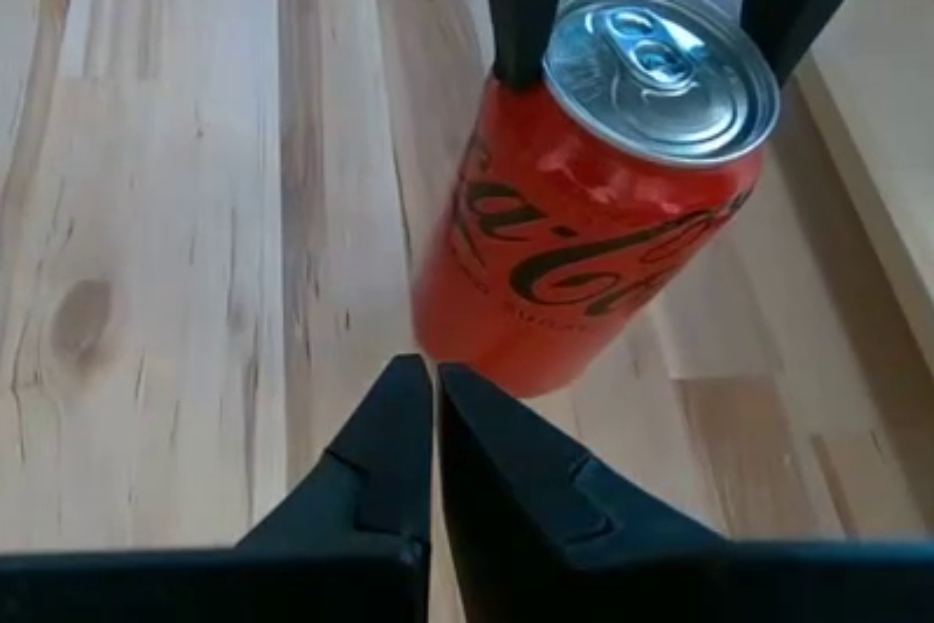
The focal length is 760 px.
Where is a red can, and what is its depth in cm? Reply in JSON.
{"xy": [609, 162], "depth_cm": 14.8}
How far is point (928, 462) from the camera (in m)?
0.256
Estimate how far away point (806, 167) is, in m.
0.321
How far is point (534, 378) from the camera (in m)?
0.206
